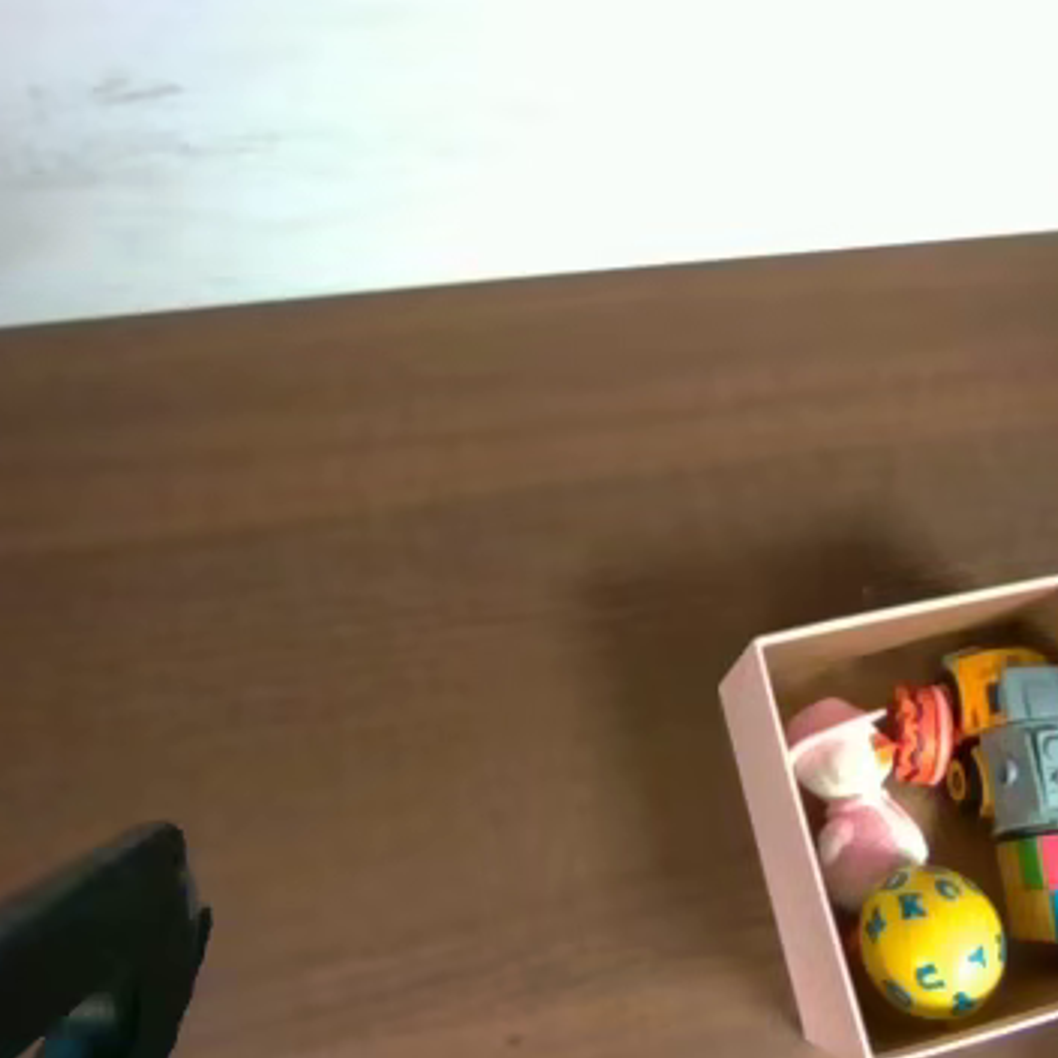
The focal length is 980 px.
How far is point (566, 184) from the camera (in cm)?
57.2
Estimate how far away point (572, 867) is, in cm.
50.9
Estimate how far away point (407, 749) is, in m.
0.522
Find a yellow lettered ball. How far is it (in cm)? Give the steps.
Position in the image: (927, 918)
Edge pixels: (861, 942), (1002, 942)
Span in the image = 1002 - 861 = 141 px
Real span ≈ 6.2 cm
Depth = focal length · real span / span in the image = 980 · 6.2 / 141 = 43.1 cm
